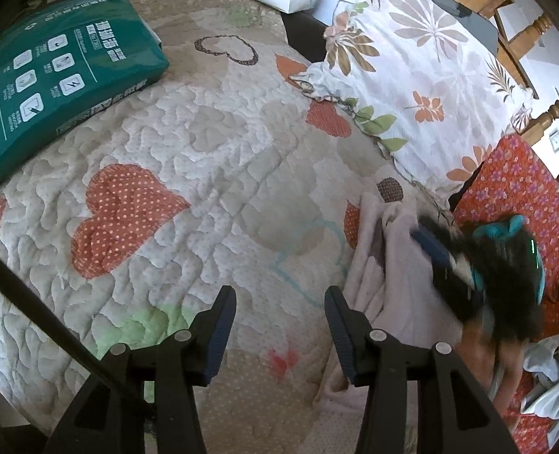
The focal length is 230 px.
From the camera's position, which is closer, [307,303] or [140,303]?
[140,303]

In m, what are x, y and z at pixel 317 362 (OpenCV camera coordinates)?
(0.031, 0.112, 0.164)

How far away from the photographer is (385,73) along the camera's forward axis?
0.300 meters

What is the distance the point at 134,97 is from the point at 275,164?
0.542 ft

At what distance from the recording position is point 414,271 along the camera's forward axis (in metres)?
0.205

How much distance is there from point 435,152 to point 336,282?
0.331 metres

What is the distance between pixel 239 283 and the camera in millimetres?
164

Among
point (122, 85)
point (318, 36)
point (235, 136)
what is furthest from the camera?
point (318, 36)

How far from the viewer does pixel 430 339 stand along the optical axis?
17.5 centimetres

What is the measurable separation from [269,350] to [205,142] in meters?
0.186

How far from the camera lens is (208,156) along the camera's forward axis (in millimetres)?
191

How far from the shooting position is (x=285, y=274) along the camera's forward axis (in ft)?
0.621

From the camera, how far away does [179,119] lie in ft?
0.623

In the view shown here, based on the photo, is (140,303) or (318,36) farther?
(318,36)

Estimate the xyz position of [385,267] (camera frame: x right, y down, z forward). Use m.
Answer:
(0.106, 0.040, 0.211)

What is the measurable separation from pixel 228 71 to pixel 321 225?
9.33 inches

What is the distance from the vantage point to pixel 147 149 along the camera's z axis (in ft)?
0.536
